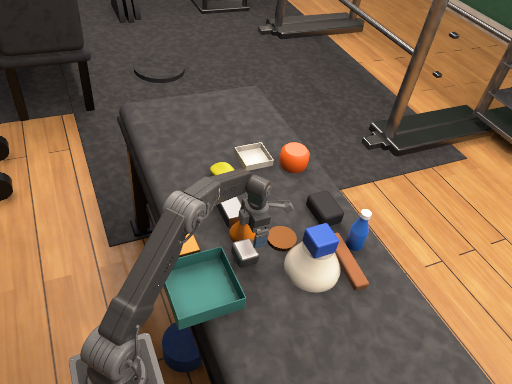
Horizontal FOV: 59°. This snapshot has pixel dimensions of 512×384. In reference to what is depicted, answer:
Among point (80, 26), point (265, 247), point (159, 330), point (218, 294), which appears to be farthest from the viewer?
point (80, 26)

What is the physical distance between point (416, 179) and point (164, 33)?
8.863 feet

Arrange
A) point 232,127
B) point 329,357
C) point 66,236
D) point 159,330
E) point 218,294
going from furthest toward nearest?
1. point 66,236
2. point 159,330
3. point 232,127
4. point 218,294
5. point 329,357

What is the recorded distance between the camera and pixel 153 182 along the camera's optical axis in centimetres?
166.2

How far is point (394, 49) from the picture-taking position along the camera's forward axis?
15.074 feet

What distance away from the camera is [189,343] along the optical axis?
1959 mm

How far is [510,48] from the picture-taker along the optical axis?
3232 mm

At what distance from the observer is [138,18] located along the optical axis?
4408 millimetres

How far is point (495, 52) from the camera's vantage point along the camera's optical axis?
189.57 inches

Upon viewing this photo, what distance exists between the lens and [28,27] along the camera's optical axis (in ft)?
8.689

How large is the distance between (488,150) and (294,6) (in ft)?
9.138

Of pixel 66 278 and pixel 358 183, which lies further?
pixel 358 183

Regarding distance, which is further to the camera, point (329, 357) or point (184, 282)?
point (184, 282)

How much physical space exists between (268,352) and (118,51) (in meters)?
3.406

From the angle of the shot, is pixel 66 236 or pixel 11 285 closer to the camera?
pixel 11 285

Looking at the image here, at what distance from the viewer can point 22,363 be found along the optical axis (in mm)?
1918

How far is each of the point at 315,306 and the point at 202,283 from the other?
1.138 feet

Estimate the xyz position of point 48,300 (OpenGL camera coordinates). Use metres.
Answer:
(-0.991, -0.518, -2.144)

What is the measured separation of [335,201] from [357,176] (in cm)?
150.5

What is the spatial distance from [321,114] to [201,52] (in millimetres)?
1316

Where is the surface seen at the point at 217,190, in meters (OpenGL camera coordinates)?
(-0.089, 0.003, -1.038)

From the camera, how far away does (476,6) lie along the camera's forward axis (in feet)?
17.318

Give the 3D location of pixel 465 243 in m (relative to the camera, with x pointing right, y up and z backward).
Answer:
(1.268, -0.312, -2.715)
